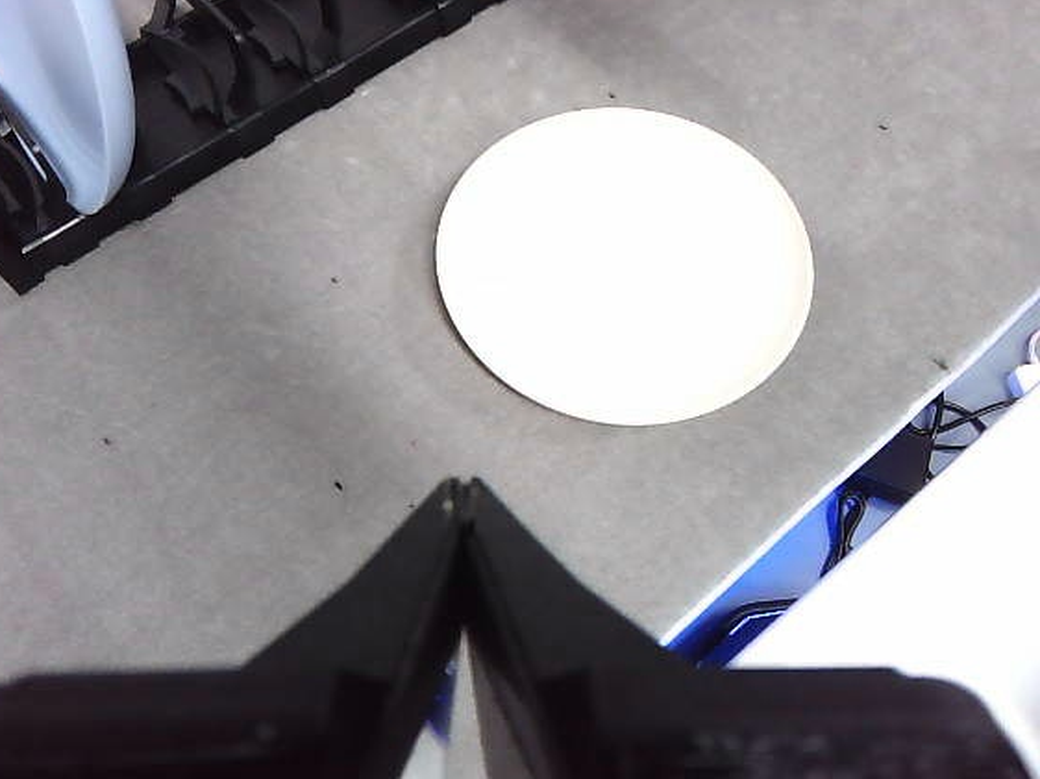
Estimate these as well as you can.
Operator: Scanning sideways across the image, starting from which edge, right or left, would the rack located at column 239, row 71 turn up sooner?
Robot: left
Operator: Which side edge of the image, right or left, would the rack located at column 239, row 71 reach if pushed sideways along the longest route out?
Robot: right
